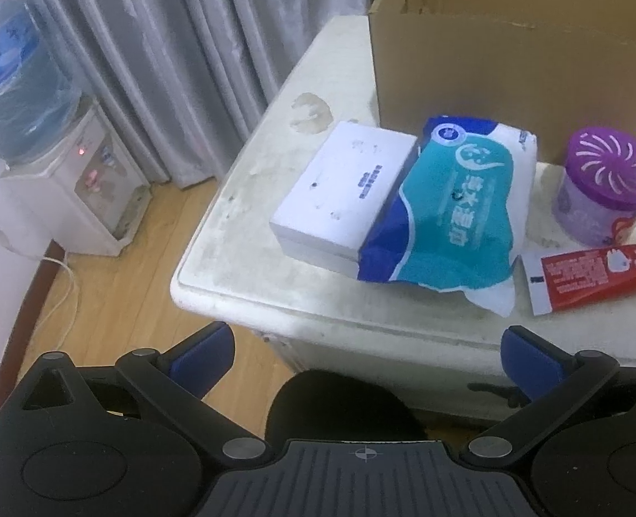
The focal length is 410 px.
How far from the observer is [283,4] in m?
0.68

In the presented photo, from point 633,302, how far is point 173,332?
913 millimetres

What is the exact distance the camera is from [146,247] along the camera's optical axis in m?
1.07

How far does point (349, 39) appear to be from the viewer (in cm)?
44.7

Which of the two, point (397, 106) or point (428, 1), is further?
point (428, 1)

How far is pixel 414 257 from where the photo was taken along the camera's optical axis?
0.767ft

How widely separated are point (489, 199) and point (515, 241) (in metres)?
0.03

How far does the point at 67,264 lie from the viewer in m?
1.09

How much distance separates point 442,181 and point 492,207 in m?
0.03

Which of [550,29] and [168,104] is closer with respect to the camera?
[550,29]

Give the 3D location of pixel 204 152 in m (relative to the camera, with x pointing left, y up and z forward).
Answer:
(0.257, 0.231, 0.883)

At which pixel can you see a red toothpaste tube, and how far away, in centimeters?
[616, 272], 21.6 centimeters

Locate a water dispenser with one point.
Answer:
(50, 142)

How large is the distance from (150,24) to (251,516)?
30.05 inches

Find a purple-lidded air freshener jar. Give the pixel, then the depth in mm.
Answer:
(608,185), 212 mm

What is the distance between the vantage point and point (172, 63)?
682mm

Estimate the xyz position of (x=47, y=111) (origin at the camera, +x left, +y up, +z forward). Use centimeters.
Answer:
(63.0, 31.6, 76.1)

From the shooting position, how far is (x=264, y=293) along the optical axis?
293mm

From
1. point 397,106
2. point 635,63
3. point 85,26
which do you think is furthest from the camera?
point 85,26

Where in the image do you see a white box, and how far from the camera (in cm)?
(344, 192), 28.0 cm

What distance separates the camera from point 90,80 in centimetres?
84.5

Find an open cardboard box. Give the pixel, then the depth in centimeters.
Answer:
(560, 86), 23.7 centimeters
